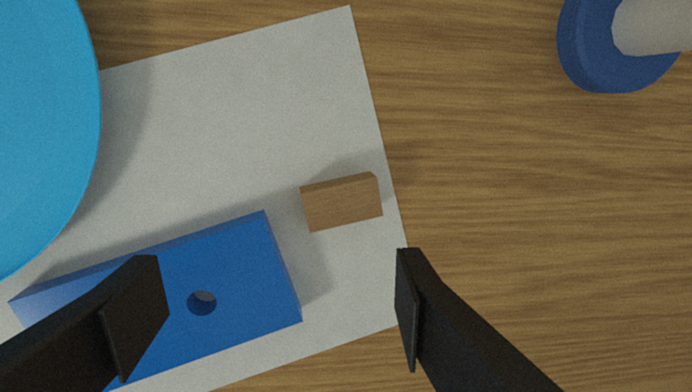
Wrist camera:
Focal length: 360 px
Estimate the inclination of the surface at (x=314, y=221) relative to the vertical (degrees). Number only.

90

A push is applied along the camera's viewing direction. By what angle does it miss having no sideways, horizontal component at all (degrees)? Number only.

18

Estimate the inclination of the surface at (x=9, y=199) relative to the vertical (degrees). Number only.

90

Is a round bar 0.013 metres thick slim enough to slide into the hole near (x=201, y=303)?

Yes.

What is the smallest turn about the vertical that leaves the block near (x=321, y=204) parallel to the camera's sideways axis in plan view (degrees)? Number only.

11

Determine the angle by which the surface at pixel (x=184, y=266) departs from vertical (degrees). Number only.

90

